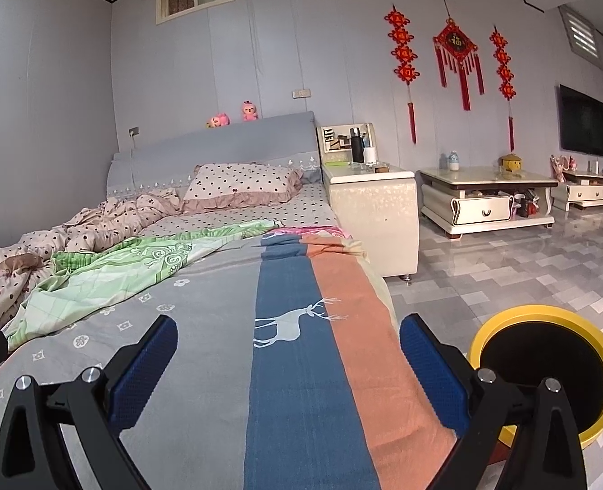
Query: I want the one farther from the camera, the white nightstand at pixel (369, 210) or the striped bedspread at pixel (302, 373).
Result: white nightstand
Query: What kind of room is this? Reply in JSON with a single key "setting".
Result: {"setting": "bedroom"}
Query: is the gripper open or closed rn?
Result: The gripper is open.
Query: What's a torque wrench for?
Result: It tightens a bolt or nut to a set torque.
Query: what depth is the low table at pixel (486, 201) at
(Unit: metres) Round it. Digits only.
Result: 1.8
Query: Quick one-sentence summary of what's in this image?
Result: A gripper faces a bed with rumpled bedding and a patterned pillow, with a yellow-rimmed black bin at the right and red hanging decorations on the grey wall behind.
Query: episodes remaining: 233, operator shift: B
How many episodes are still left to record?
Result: There are 233 episodes left.
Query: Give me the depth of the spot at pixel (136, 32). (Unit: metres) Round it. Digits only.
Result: 1.9
